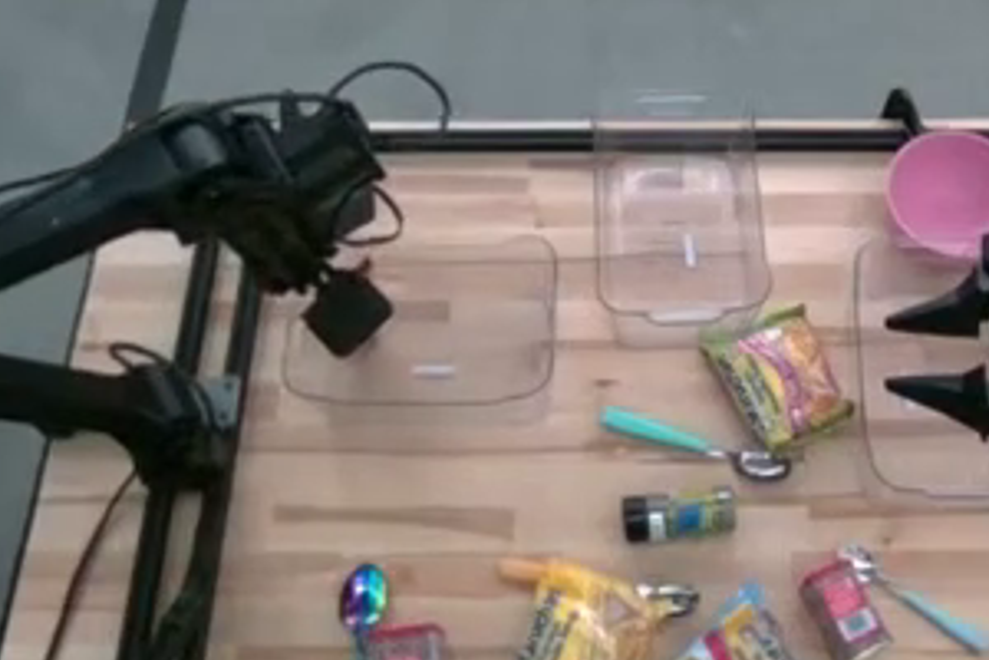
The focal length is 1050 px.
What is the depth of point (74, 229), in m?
0.67
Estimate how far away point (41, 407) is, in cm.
79.9
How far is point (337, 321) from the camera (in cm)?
83.1
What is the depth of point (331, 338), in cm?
82.8
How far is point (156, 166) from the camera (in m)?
0.68
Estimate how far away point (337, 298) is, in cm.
83.8
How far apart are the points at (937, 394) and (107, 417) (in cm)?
65.8
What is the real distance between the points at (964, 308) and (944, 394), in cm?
7.6
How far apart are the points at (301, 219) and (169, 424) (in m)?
0.23
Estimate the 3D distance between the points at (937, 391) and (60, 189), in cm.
60.2
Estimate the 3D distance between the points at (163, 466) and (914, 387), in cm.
65.0
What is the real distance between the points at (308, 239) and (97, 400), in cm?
21.7
